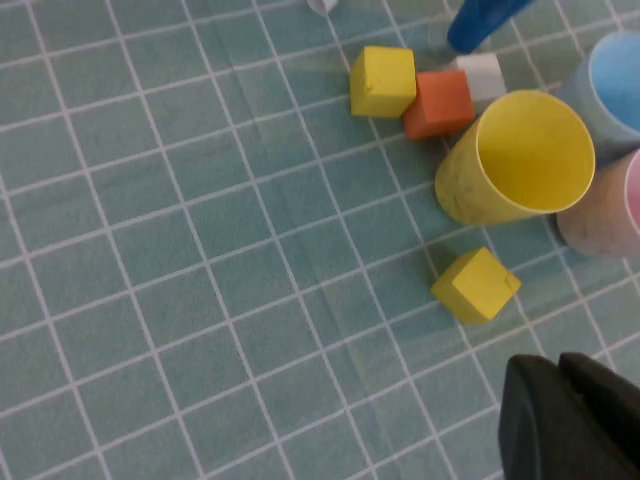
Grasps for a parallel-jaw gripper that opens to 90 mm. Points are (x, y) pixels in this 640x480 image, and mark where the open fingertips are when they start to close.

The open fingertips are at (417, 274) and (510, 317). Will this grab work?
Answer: Yes

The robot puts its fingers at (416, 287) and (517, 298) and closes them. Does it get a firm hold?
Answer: Yes

